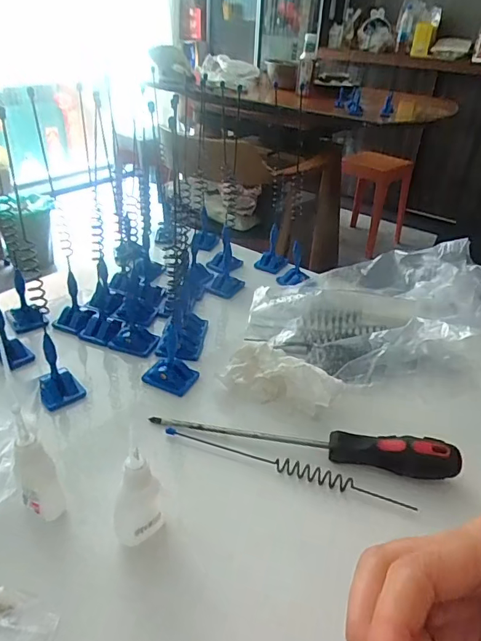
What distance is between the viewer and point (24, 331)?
0.471 meters

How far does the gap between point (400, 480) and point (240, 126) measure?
173.3cm

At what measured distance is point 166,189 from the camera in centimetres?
154.3

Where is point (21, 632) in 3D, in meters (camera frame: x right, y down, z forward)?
(-0.116, 0.166, 0.245)

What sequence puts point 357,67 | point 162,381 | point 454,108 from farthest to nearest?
point 357,67 > point 454,108 > point 162,381

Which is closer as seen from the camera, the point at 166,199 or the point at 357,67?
the point at 166,199

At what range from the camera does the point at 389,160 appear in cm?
222.9

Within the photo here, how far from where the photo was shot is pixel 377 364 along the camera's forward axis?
417 millimetres

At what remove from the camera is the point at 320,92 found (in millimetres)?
1750

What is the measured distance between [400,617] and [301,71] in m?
1.806

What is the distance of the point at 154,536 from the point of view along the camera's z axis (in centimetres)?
30.0

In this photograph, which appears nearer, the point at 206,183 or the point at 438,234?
the point at 206,183

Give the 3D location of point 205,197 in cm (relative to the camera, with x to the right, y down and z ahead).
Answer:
(-11.4, -40.1, 150.8)

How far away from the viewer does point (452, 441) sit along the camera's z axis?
0.381 metres

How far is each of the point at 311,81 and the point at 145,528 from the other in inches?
68.12

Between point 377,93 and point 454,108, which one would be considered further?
point 377,93

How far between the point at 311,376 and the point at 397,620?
0.779 ft

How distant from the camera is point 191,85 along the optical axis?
71.00 inches

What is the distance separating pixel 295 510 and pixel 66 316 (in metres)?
0.309

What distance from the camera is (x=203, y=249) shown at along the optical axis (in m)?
0.665

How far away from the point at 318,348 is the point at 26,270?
1.873 meters

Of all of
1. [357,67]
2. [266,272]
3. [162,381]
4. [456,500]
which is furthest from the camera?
[357,67]

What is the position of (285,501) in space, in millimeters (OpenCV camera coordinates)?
(33, 130, 333)
